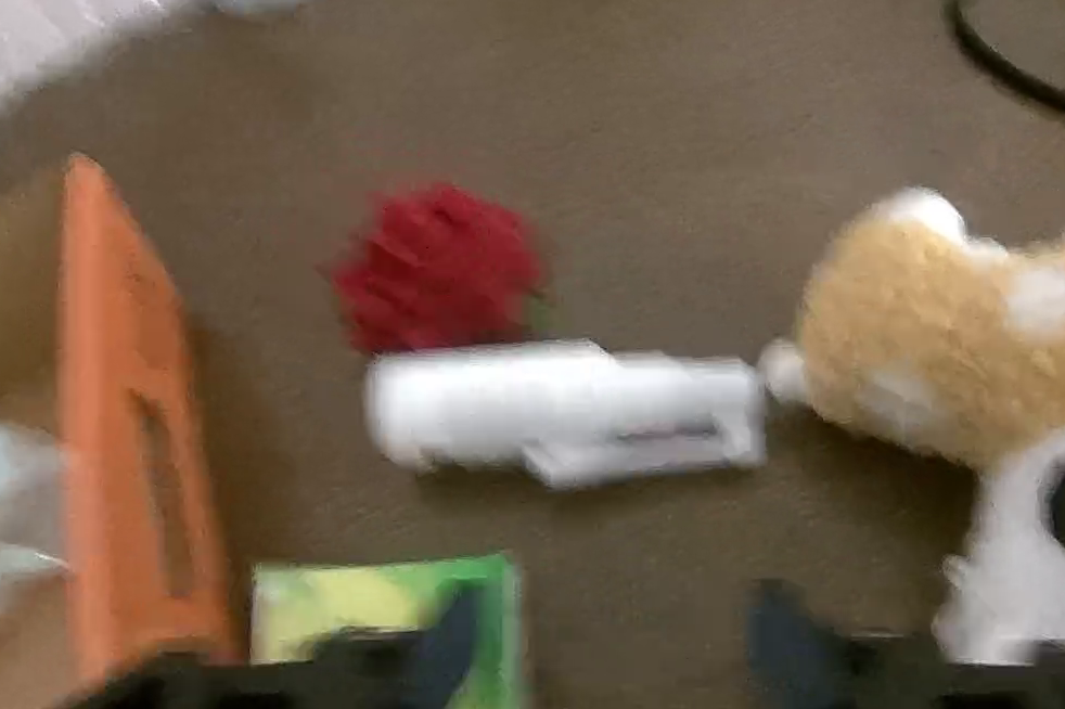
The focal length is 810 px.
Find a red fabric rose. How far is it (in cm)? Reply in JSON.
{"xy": [441, 269], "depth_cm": 21.7}
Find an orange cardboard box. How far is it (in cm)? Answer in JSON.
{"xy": [43, 309], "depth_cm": 23.7}
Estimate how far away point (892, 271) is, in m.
0.180
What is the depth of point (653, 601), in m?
0.197
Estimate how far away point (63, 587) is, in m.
0.209
